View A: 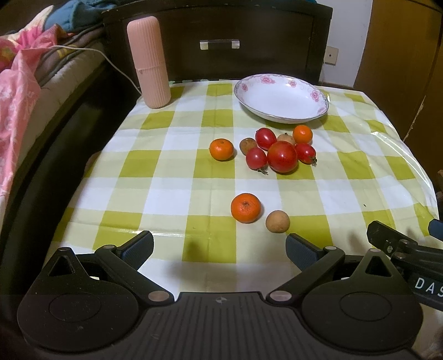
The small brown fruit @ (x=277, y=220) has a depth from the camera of 8.4 inches.
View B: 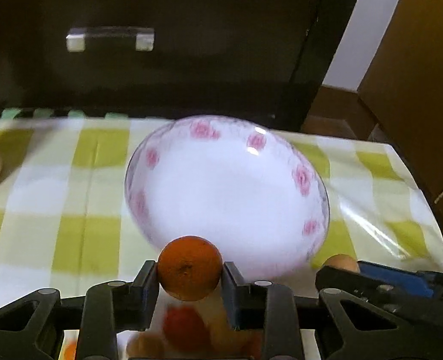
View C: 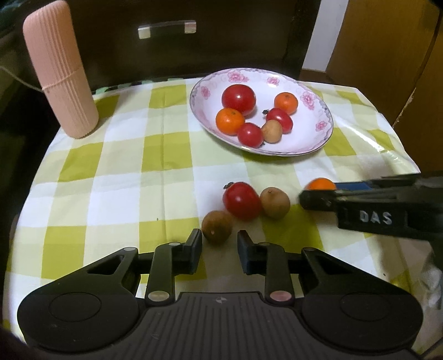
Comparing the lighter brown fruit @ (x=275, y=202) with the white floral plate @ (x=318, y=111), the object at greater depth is the white floral plate.
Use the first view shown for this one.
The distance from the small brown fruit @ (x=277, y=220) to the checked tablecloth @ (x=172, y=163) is 6.6 inches.
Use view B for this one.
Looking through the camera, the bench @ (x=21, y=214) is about 9.7 inches away.
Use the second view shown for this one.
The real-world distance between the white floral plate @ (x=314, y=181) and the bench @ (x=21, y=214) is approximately 11.0 inches.
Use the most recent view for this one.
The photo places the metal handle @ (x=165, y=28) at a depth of 9.5 inches.
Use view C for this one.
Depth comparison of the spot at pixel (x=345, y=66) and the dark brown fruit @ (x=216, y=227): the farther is the spot at pixel (x=345, y=66).
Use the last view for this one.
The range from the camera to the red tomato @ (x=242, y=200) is 6.9 inches.
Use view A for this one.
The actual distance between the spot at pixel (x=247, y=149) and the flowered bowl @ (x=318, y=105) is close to 7.9 inches.
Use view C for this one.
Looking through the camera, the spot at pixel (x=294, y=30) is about 11.5 inches away.
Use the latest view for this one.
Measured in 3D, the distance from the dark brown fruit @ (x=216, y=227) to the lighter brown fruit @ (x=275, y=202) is 2.2 inches.
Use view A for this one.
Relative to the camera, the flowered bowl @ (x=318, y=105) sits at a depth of 13.9 inches.
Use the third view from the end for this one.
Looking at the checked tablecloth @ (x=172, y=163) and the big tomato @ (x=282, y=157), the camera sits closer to the big tomato.
